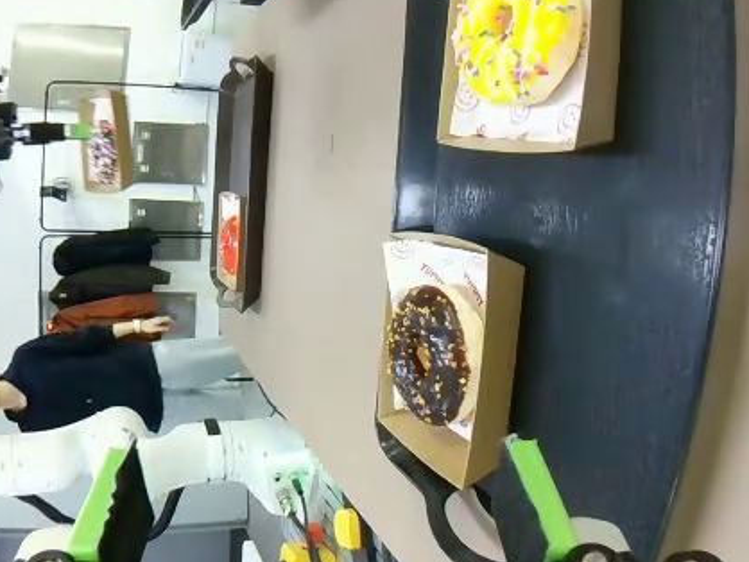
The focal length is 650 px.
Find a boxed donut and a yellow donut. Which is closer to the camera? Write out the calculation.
Boxed donut: at (454, 290), depth ≈ 39.1 cm
Yellow donut: at (522, 11), depth ≈ 30.5 cm
Depths: 30.5 < 39.1
Closer to the camera: yellow donut
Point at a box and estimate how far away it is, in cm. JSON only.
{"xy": [574, 119], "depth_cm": 28.9}
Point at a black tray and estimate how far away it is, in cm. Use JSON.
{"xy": [617, 226], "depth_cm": 29.5}
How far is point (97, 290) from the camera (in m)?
4.032
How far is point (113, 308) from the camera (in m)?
4.045
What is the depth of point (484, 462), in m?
0.362
